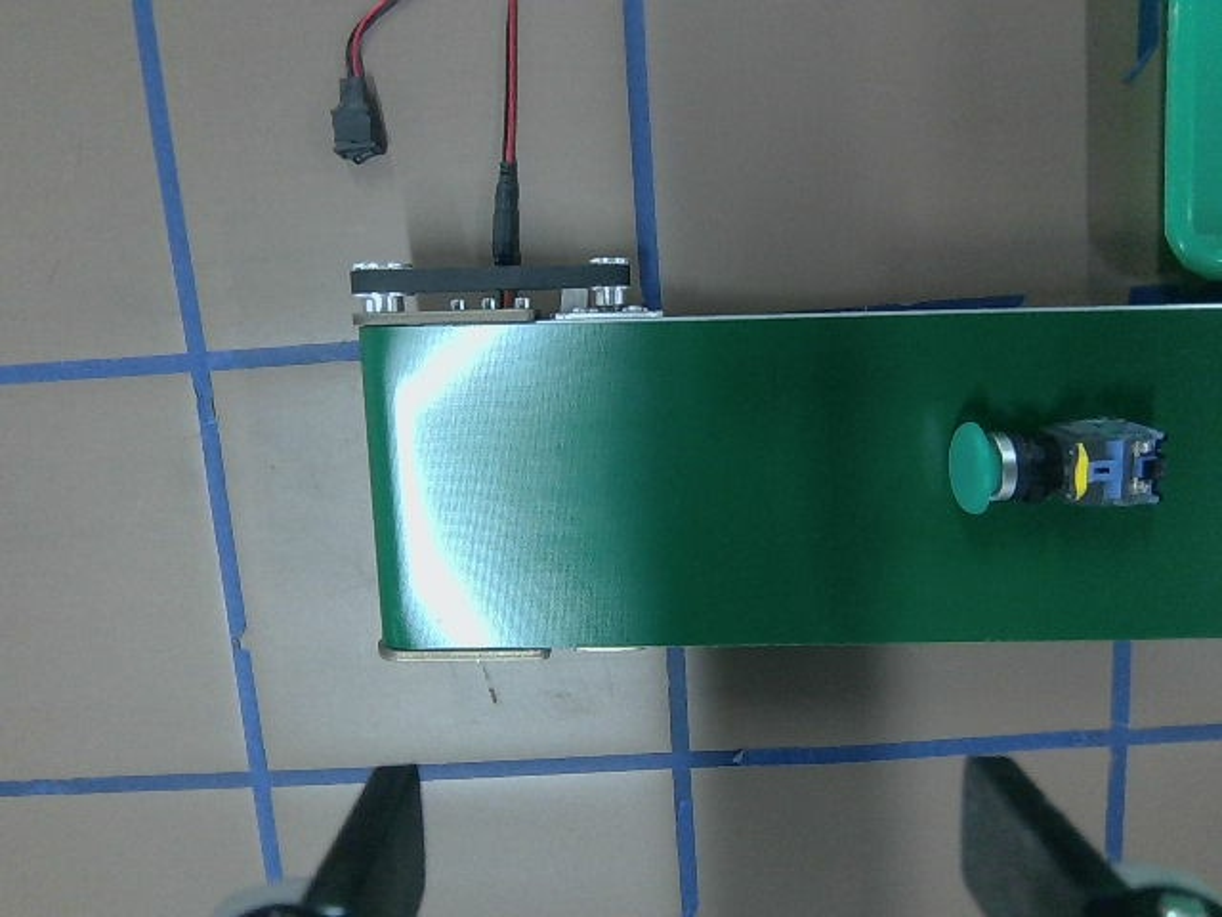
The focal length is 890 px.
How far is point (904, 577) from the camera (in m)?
0.393
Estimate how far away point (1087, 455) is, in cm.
34.6
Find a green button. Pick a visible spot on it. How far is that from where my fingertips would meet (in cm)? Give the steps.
Where the fingertips would meet: at (684, 779), depth ≈ 16.0 cm
Green button: at (974, 453), depth ≈ 36.8 cm
Forward = object depth - fingertip depth = 36.8 - 16.0 = 20.8 cm
Right of the fingertips ≈ 13.7 cm
Down from the fingertips ≈ -6.1 cm
Straight-line distance = √(forward² + right² + down²) = √(20.8² + 13.7² + (-6.1)²) = 25.6 cm
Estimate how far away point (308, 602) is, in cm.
48.6
